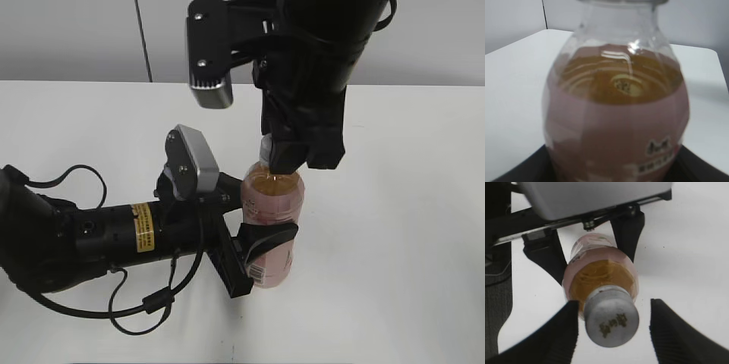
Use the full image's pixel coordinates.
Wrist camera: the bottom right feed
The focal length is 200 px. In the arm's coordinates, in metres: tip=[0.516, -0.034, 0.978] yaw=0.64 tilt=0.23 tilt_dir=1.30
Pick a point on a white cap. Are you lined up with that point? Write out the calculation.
White cap: at (610, 319)
Going straight down, the gripper lands at: (616, 315)
Gap right in the picture ≈ -0.006 m
Gap up in the picture ≈ 0.007 m
Picture right, in the arm's axes = (cos(yaw), sin(yaw)) = (cos(0.64), sin(0.64)) = (0.802, 0.597)
Picture up, in the arm's axes = (-sin(yaw), cos(yaw)) = (-0.597, 0.802)
Move = gap right × picture right + gap up × picture up = -0.006 × (0.802, 0.597) + 0.007 × (-0.597, 0.802) = (-0.009, 0.002) m
New position = tip + move = (0.516, -0.034) + (-0.009, 0.002) = (0.507, -0.032) m
Length of the move = √((-0.009)² + 0.002²) = 0.009 m
Lined up (within 0.02 m)? 0.009 < 0.02, so yes
